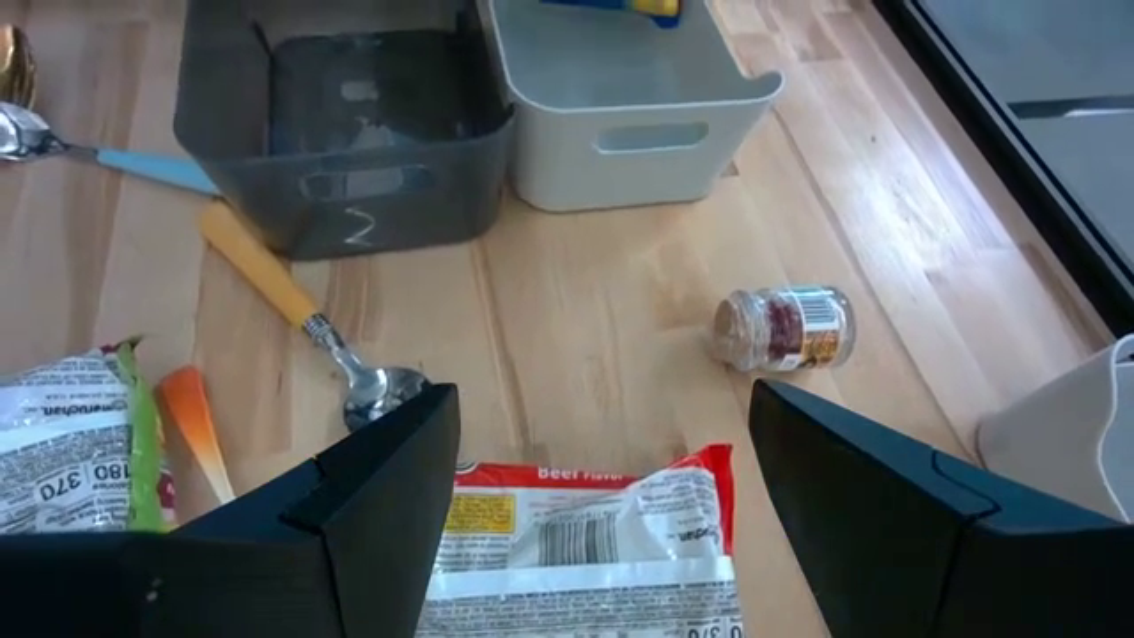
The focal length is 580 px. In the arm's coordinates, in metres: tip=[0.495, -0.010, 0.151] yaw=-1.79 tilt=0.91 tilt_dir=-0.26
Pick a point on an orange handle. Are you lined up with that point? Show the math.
Orange handle: pixel (303, 309)
Where the gripper would land if it went straight down: (575, 537)
Offset right in the picture ≈ -0.129 m
Offset up in the picture ≈ 0.105 m
Picture right, in the arm's axes = (cos(yaw), sin(yaw)) = (cos(-1.79), sin(-1.79)) = (-0.217, -0.976)
Picture up, in the arm's axes = (-sin(yaw), cos(yaw)) = (0.976, -0.217)
Move = offset right × picture right + offset up × picture up = -0.129 × (-0.217, -0.976) + 0.105 × (0.976, -0.217) = (0.130, 0.103) m
Target = tip + move = (0.495, -0.010) + (0.130, 0.103) = (0.625, 0.093) m
Length of the move = √(0.130² + 0.103²) = 0.166 m
Lined up (within 0.02 m)? 0.166 ≥ 0.02, so no
